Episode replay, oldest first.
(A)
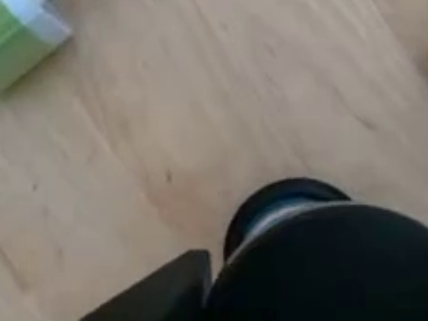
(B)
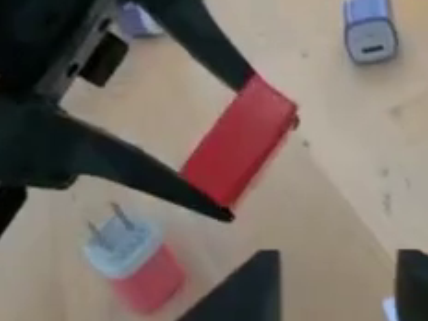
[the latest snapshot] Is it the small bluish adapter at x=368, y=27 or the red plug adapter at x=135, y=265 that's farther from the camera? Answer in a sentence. I'd go with the small bluish adapter.
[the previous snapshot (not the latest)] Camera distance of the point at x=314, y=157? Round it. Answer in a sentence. I'd estimate 19 cm.
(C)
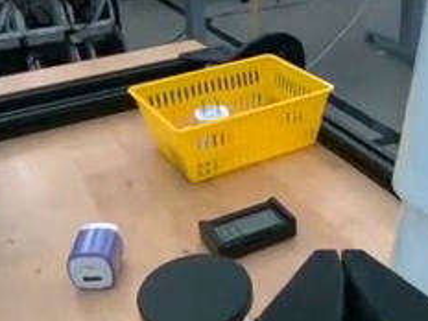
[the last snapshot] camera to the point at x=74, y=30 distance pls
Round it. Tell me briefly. 214 cm.
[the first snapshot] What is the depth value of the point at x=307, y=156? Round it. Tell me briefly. 19 cm.
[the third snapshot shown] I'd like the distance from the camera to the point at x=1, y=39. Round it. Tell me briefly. Close to 206 cm.
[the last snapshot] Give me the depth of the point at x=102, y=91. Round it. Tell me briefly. Roughly 66 cm from the viewpoint.
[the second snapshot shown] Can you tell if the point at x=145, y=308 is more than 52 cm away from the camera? No.
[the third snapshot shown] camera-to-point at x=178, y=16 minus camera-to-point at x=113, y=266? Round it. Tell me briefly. 316 cm farther.
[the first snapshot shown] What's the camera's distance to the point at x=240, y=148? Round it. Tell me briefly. 19 cm from the camera.
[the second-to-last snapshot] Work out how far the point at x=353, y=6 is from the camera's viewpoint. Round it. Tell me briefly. Close to 34 cm.
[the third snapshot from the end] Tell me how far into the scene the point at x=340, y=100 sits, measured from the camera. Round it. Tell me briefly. Roughly 19 cm from the viewpoint.
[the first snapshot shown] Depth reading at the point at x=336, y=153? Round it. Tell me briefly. About 19 cm.
